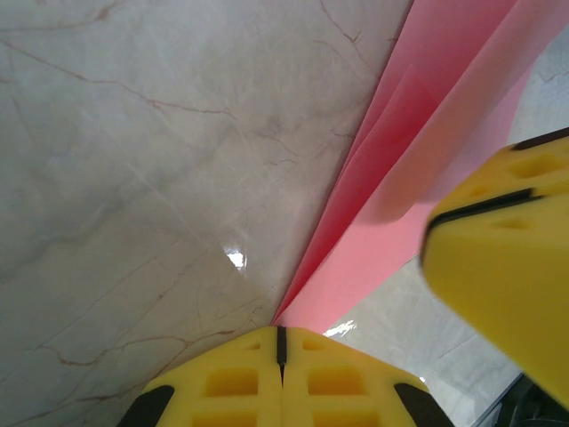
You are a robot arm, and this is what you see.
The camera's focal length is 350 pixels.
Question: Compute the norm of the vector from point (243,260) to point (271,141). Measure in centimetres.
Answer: 2.7 centimetres.

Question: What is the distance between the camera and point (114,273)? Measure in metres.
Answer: 0.062 metres.

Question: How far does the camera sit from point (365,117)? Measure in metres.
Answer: 0.094 metres.

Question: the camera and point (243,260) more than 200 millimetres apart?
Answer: No.

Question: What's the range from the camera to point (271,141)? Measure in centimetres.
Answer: 7.7 centimetres.

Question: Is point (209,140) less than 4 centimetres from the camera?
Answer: No.

